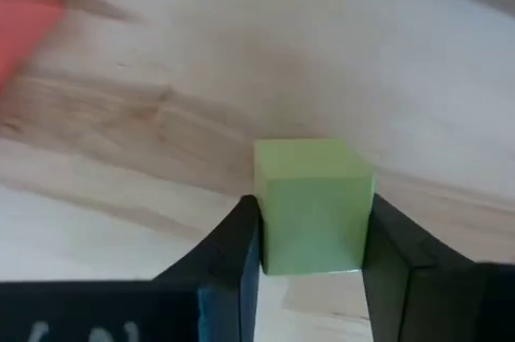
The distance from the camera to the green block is 8.4 cm.
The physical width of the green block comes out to 2.7 cm.
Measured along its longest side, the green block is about 4.1 cm.
